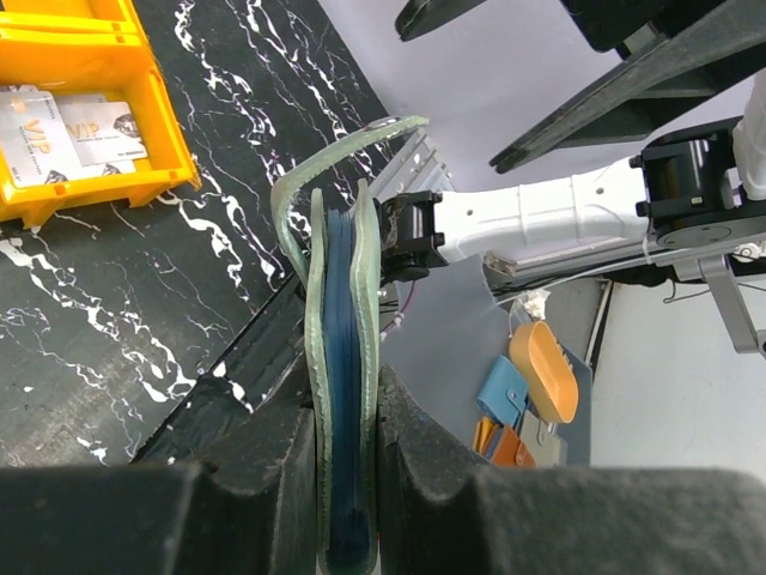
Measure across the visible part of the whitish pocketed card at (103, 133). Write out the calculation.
Real size: about 5.4 cm
Edges: (99, 103), (107, 161)
Size in the image = sqrt((107 - 99)^2 + (161 - 103)^2) = 59 px
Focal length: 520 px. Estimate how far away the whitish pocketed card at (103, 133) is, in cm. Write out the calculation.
Distance from the camera = focal length * real size / size in the image = 520 * 5.4 / 59 = 47.6 cm
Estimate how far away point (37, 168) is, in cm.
39.1
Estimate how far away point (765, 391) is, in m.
2.386
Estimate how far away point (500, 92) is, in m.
0.714
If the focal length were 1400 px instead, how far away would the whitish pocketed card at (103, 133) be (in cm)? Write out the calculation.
Distance from the camera = focal length * real size / size in the image = 1400 * 5.4 / 59 = 128.1 cm
